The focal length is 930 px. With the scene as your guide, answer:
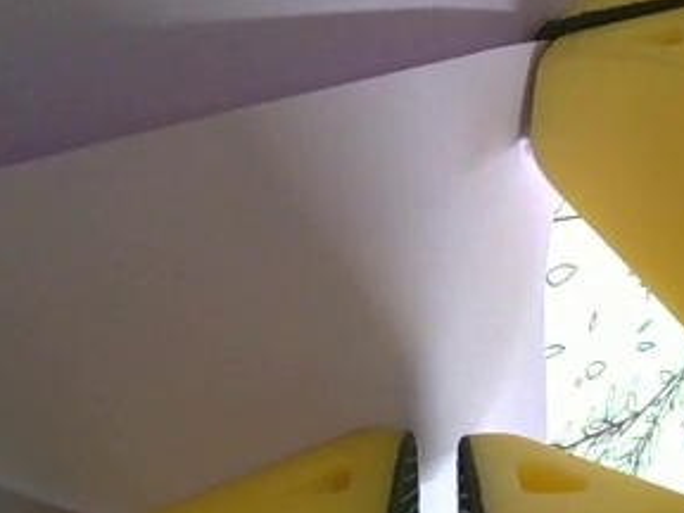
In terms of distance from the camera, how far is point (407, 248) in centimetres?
9.4

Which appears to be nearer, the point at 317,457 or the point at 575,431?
the point at 317,457

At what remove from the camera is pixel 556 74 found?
0.303 feet

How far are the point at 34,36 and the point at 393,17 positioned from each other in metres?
0.032

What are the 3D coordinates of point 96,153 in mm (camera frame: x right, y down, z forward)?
(-17, -7, 67)

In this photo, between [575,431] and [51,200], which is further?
[575,431]

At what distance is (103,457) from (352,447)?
0.88 inches

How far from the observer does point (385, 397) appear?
0.102 meters

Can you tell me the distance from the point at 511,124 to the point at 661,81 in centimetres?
2.2

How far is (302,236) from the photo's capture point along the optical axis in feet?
0.273

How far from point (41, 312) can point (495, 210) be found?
0.052 m

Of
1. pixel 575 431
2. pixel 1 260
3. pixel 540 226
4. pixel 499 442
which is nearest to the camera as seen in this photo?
pixel 1 260

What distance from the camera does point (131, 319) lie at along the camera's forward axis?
0.245 ft

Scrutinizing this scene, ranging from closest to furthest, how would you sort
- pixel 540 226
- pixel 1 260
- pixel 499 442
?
1. pixel 1 260
2. pixel 499 442
3. pixel 540 226

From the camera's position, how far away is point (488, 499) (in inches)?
3.09

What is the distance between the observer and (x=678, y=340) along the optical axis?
0.505ft

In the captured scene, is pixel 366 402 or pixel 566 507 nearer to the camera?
pixel 566 507

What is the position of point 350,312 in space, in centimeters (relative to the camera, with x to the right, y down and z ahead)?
(0.1, 0.5, 9.2)

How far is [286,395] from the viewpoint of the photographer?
9.0 cm

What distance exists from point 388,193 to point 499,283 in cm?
2.7

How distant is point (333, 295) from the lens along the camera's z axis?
3.50 inches

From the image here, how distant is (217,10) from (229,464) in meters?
0.042

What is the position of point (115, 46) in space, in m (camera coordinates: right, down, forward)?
(-0.016, -0.015, 0.065)
